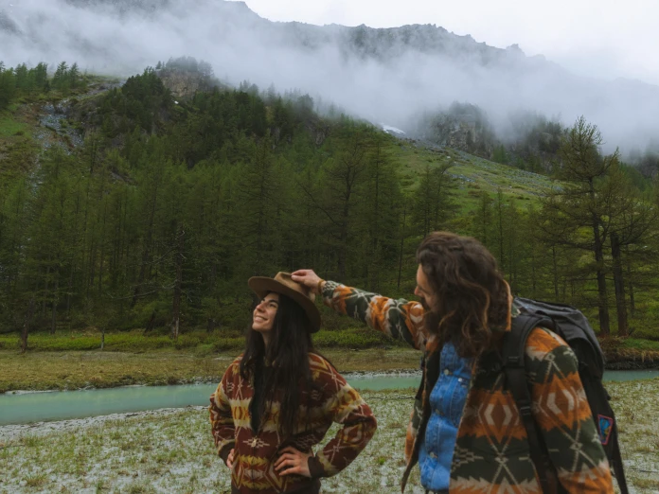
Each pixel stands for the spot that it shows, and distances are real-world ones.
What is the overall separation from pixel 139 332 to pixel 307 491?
38067mm

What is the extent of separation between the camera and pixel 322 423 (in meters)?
2.83

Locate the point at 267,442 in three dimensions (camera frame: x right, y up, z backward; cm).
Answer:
(-38, -119, -269)

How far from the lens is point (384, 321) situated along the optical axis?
8.89 feet

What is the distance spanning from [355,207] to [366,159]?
13.7ft

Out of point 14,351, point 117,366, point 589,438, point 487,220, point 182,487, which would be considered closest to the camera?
point 589,438

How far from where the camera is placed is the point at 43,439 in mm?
10321

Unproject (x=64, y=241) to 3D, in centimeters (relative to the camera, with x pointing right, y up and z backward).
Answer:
(-2629, 52, -4425)

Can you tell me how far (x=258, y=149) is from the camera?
39.5 m

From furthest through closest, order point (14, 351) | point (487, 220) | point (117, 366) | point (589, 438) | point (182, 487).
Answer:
point (487, 220) > point (14, 351) > point (117, 366) > point (182, 487) > point (589, 438)

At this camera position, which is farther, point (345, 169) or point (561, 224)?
point (345, 169)

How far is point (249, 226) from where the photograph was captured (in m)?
35.1

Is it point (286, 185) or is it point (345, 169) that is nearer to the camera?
point (345, 169)

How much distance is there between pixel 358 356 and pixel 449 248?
2441cm

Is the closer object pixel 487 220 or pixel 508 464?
pixel 508 464

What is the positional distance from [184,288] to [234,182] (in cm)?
1476

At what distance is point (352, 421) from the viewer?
277cm

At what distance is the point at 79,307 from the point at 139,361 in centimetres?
2579

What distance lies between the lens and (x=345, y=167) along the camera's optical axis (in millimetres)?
34231

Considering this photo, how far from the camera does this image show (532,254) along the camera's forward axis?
3736cm

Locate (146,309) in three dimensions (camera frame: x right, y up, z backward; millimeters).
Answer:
(-16255, -5591, -39380)

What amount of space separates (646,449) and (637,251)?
21189 mm

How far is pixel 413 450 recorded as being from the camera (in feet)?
7.44
